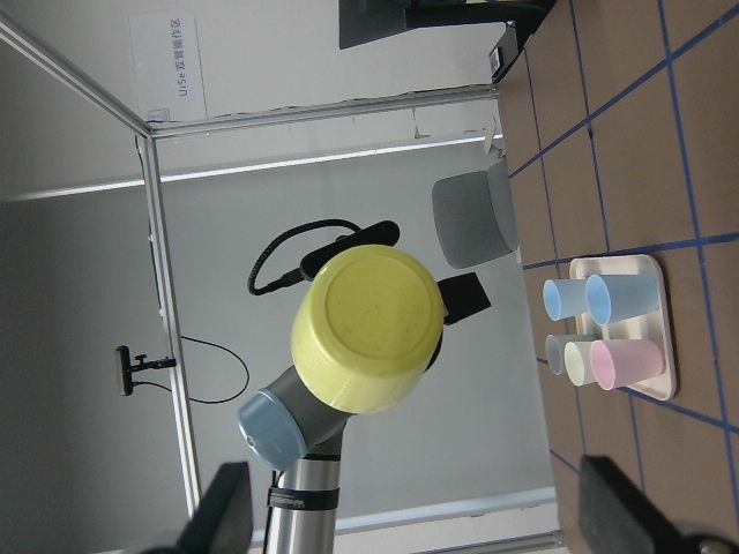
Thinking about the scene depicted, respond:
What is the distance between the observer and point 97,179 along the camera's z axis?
2.604 metres

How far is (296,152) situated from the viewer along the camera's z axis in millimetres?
2639

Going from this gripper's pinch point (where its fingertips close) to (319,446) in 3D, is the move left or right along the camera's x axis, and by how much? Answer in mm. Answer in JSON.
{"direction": "left", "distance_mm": 63}

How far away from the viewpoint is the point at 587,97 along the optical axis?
0.926 meters

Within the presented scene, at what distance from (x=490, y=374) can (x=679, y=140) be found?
79.22 inches

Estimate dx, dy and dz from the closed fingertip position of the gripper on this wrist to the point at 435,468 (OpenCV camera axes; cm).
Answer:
(29.5, 86.0, 241.8)

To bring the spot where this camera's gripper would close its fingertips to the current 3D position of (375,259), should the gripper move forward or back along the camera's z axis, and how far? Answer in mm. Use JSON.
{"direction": "forward", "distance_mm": 109}

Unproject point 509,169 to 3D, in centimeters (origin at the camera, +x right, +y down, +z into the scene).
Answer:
(35.7, -28.0, 139.0)

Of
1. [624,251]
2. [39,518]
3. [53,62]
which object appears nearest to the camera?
[624,251]

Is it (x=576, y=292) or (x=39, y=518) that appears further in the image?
(x=39, y=518)

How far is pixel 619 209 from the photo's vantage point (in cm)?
87.0

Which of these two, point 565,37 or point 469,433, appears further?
point 469,433

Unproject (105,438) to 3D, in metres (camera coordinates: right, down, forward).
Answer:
(-1.278, 0.774, 2.574)

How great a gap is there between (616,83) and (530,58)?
364mm

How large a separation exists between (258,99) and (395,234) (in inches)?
95.94

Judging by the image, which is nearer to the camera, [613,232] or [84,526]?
[613,232]

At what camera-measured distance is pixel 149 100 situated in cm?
264.7

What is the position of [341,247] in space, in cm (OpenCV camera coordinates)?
(-2.6, -2.5, 45.0)

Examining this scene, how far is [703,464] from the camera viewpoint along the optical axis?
2.413 feet

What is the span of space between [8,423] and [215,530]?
3.071 m

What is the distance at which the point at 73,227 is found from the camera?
259.7 cm

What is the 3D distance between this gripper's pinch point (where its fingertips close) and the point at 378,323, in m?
0.115

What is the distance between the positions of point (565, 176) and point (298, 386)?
0.781 meters

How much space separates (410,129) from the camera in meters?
2.640

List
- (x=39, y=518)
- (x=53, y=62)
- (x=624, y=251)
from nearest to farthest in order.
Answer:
1. (x=624, y=251)
2. (x=53, y=62)
3. (x=39, y=518)

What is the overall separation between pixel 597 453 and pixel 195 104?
238.2cm

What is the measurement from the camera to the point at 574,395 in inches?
45.91
